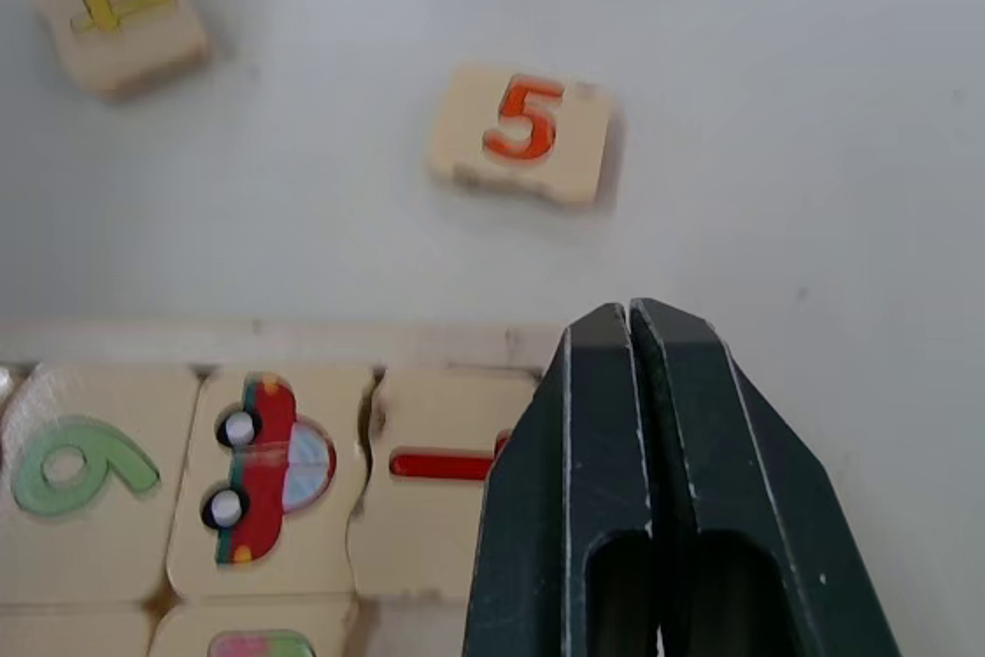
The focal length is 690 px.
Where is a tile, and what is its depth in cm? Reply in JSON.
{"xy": [95, 435], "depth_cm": 10.9}
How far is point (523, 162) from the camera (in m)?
0.137
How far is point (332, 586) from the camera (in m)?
0.103
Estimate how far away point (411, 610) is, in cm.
10.3
